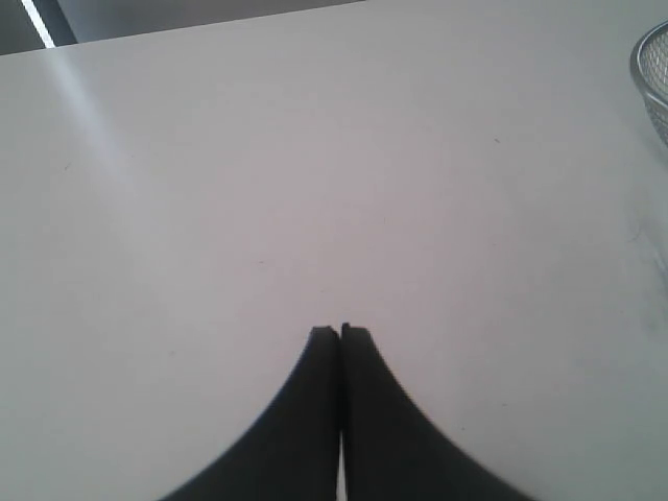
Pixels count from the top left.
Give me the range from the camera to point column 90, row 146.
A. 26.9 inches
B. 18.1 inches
B
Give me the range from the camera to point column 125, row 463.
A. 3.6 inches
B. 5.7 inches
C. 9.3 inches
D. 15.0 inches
C
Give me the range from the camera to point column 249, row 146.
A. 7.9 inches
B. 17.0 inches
B
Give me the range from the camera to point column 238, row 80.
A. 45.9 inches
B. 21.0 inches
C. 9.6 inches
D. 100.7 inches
B
